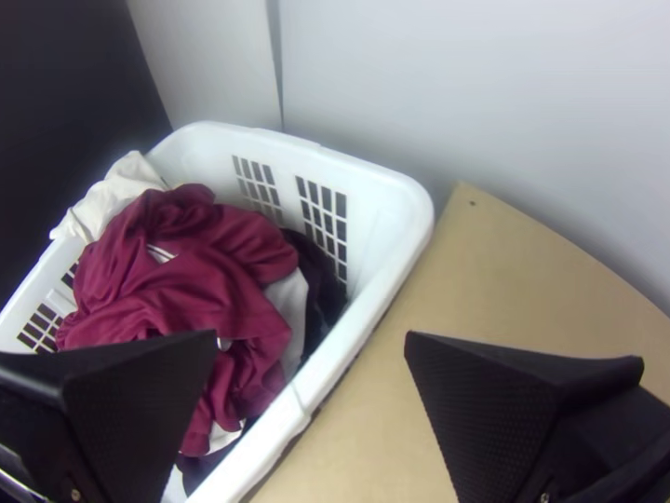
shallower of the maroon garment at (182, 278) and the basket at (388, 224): maroon garment
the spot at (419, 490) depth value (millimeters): 181
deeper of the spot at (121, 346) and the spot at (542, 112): spot at (542, 112)
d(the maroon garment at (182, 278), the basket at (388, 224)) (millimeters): 214
